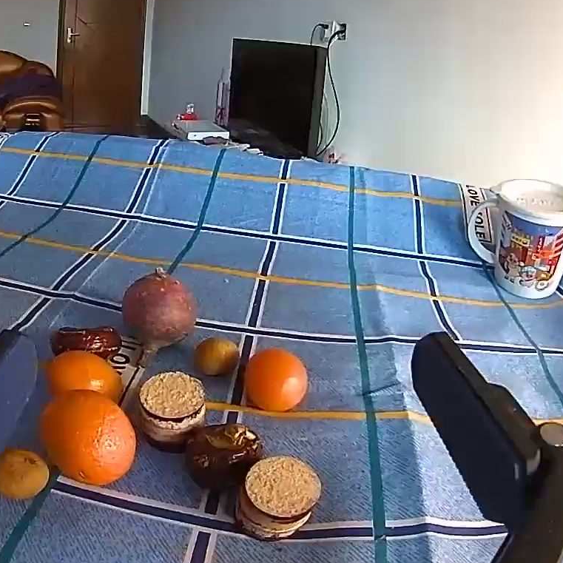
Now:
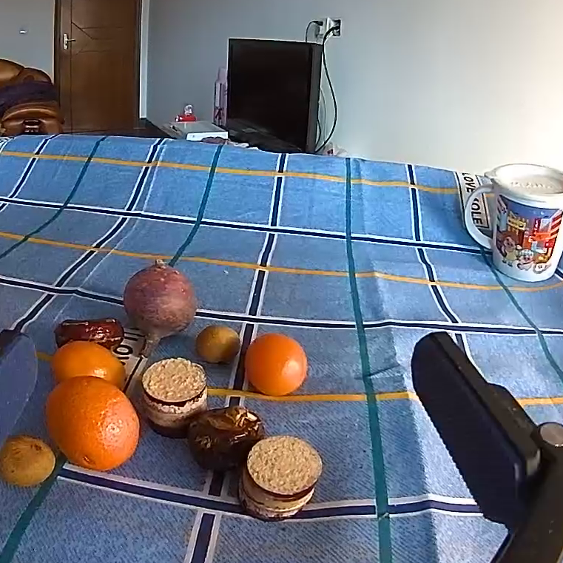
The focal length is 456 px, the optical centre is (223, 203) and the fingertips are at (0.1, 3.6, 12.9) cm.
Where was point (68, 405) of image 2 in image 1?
[63, 418]
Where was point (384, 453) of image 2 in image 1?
[382, 474]
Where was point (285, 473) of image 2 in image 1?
[284, 495]
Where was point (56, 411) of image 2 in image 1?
[51, 424]
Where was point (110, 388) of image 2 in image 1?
[107, 402]
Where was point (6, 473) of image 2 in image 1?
out of view
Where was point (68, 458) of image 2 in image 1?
[62, 471]
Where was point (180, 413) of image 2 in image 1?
[177, 429]
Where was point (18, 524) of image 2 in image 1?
[10, 537]
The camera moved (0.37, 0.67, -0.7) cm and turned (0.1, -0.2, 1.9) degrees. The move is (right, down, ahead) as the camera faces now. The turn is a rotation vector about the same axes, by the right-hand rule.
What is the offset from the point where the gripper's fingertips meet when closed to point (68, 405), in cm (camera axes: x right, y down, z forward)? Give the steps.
Match in image 1: (63, 418)
Lens distortion: too large to triangulate
Depth ≈ 18.0 cm
Right of the camera ≈ -6.9 cm
Down from the camera ≈ 9.0 cm
Offset = (right, down, depth) − fingertips = (-6.9, 9.0, 18.0) − (0.1, 3.6, 12.9) = (-7.0, 5.4, 5.1) cm
Would closing now pinch that exact spot? no
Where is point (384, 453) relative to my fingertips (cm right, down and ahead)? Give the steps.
Match in image 1: (382, 474)
Lens distortion: too large to triangulate
Depth ≈ 19.7 cm
Right of the camera ≈ 8.3 cm
Down from the camera ≈ 12.8 cm
Offset = (right, down, depth) − fingertips = (8.3, 12.8, 19.7) − (0.1, 3.6, 12.9) = (8.2, 9.2, 6.8) cm
Would closing now pinch that exact spot? no
